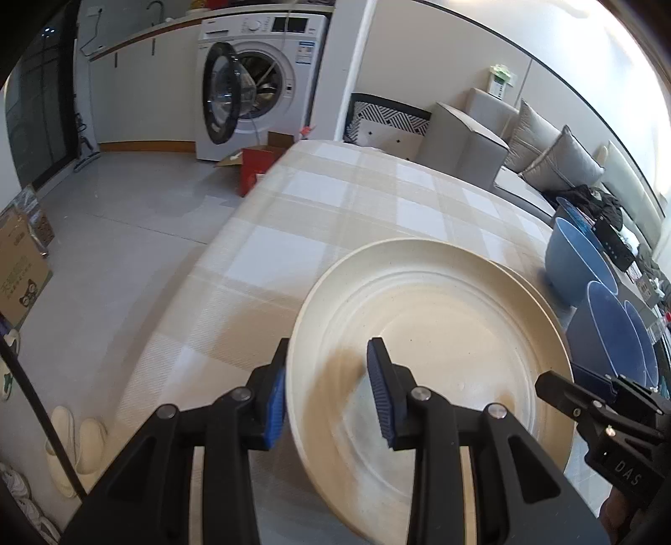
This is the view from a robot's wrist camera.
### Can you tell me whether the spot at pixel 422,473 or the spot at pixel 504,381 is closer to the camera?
spot at pixel 422,473

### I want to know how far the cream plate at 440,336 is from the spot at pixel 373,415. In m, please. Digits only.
0.068

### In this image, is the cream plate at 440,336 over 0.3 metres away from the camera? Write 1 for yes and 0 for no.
0

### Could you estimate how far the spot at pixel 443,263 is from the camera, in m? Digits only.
0.177

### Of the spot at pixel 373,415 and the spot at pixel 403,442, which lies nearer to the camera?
spot at pixel 403,442

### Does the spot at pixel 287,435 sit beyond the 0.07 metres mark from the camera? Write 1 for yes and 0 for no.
1

